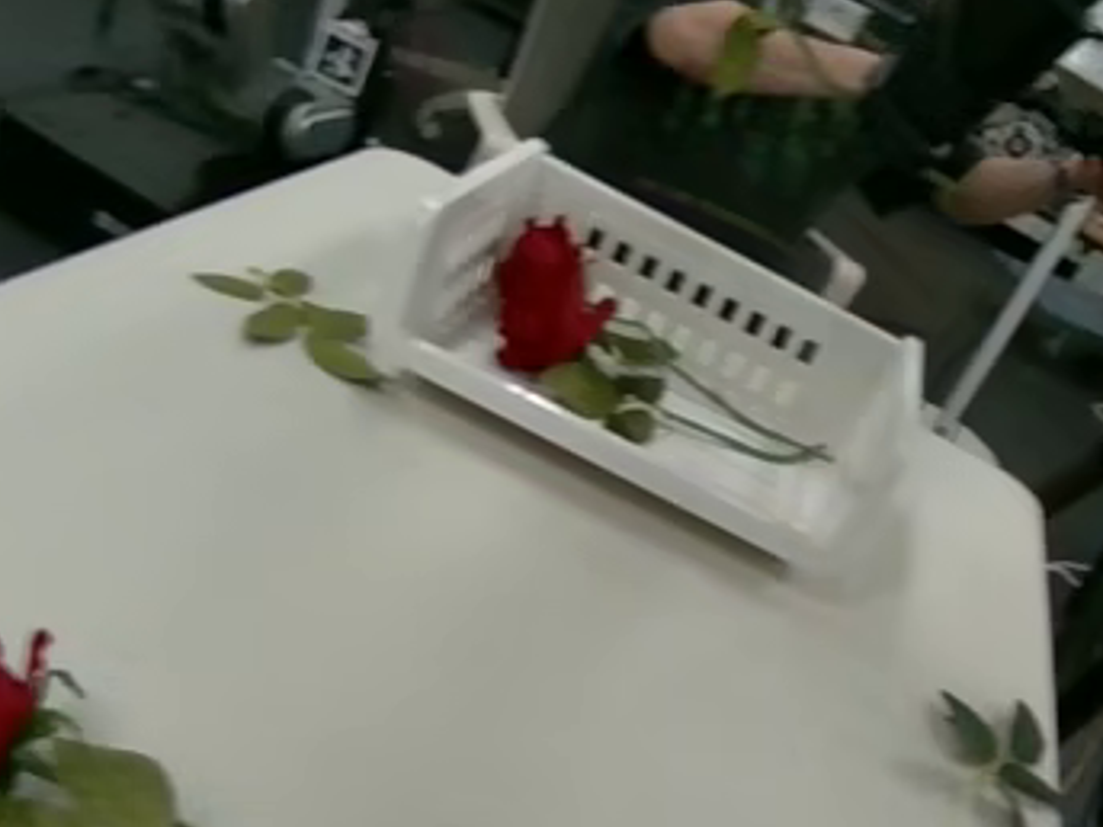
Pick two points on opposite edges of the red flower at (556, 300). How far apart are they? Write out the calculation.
True span ≈ 10.0 cm
Endpoints: (553, 223), (559, 363)
Span in the image = √((559 − 553)² + (363 − 223)²) = 140 px
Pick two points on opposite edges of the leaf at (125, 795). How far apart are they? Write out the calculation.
True span ≈ 4.0 cm
Endpoints: (61, 782), (174, 806)
Span in the image = √((174 − 61)² + (806 − 782)²) = 116 px
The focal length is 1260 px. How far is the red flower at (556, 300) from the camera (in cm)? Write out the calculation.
Distance from the camera = focal length × true span ÷ span in the image = 1260 × 10.0 ÷ 140 = 90.0 cm
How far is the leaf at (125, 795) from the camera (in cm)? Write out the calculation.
Distance from the camera = focal length × true span ÷ span in the image = 1260 × 4.0 ÷ 116 = 43.4 cm
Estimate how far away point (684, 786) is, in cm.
65.4
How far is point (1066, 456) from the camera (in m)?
3.65
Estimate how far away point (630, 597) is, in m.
0.77
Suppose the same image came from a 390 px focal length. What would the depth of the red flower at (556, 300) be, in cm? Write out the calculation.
Distance from the camera = focal length × true span ÷ span in the image = 390 × 10.0 ÷ 140 = 27.9 cm
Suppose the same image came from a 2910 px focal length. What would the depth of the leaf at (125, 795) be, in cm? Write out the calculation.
Distance from the camera = focal length × true span ÷ span in the image = 2910 × 4.0 ÷ 116 = 100.3 cm
